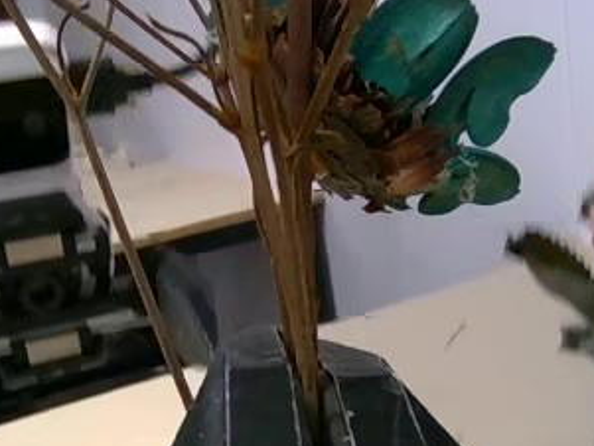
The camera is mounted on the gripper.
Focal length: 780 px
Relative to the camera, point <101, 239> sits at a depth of 271 millimetres.
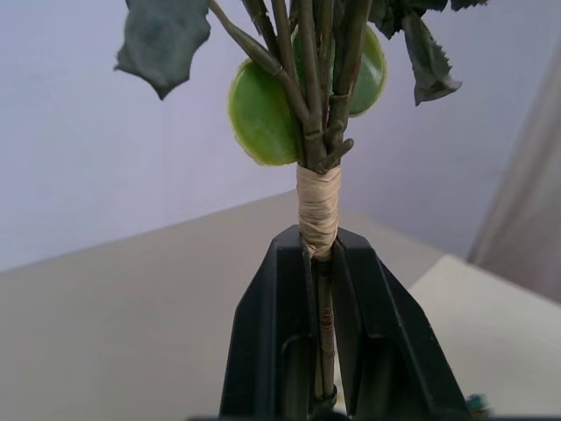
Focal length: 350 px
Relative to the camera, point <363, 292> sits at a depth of 69 millimetres.
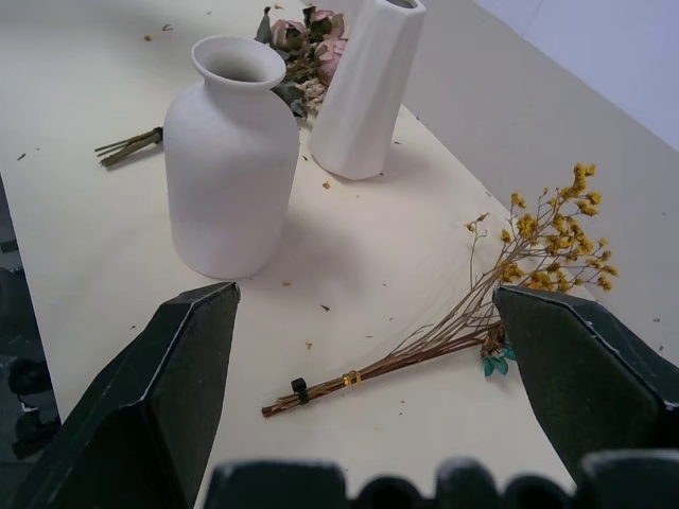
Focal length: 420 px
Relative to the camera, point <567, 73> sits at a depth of 486 millimetres.
